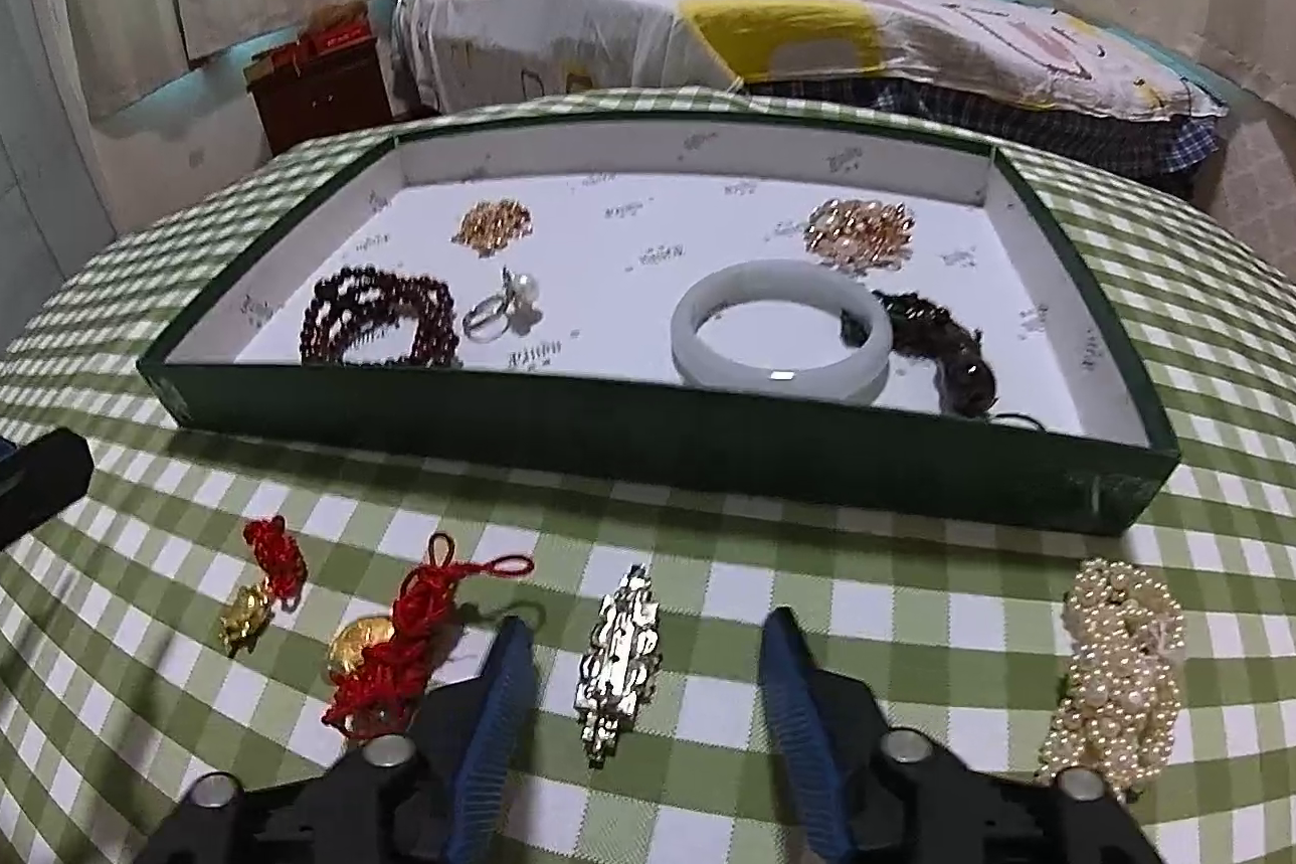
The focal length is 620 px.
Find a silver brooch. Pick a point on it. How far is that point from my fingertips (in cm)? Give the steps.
Where the fingertips would meet: at (647, 649), depth ≈ 12.9 cm
Silver brooch: at (618, 660), depth ≈ 12.5 cm
Forward = object depth - fingertip depth = 12.5 - 12.9 = -0.4 cm
Right of the fingertips ≈ -0.6 cm
Down from the fingertips ≈ 0.1 cm
Total distance = √(forward² + right² + down²) = √((-0.4)² + (-0.6)² + 0.1²) = 0.7 cm
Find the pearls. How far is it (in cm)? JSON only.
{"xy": [1114, 676], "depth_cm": 9.7}
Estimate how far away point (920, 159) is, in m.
0.25
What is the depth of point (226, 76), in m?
1.53
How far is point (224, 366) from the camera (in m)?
0.15
